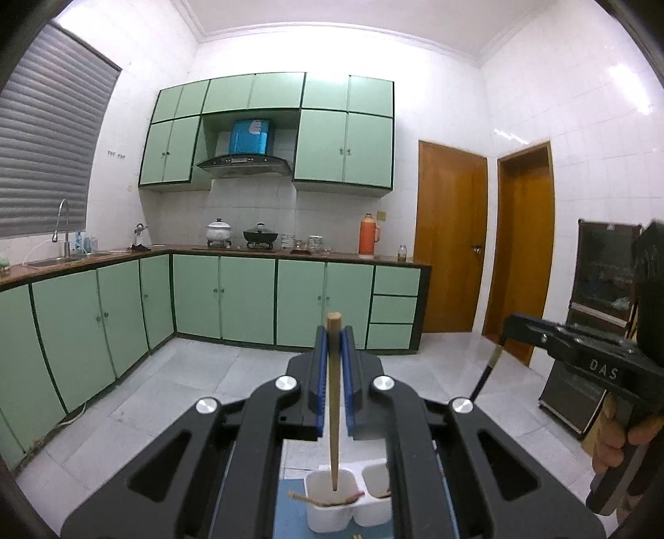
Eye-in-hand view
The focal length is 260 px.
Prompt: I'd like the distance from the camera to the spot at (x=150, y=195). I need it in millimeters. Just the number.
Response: 2067

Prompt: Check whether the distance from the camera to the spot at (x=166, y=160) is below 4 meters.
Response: Yep

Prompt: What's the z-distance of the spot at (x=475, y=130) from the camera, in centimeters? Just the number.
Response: 234.8

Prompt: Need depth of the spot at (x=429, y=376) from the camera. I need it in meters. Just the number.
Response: 1.720

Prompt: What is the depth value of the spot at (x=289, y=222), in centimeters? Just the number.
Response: 239.4

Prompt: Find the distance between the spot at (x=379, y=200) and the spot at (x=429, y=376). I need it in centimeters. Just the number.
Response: 167.2

